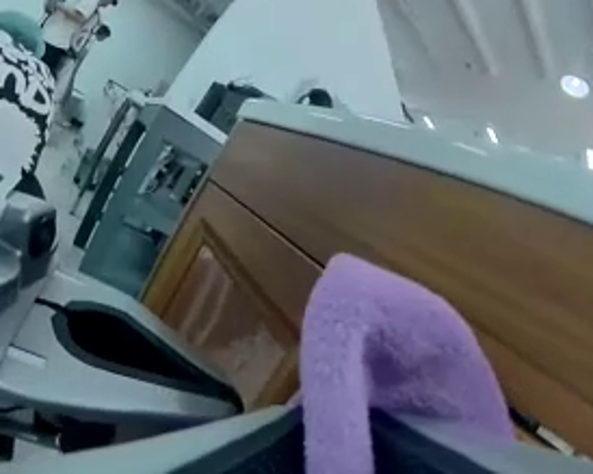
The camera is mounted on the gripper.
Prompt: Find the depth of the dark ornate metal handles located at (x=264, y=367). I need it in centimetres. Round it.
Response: not found

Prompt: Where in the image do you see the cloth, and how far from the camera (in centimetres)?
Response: (x=373, y=384), 9 cm

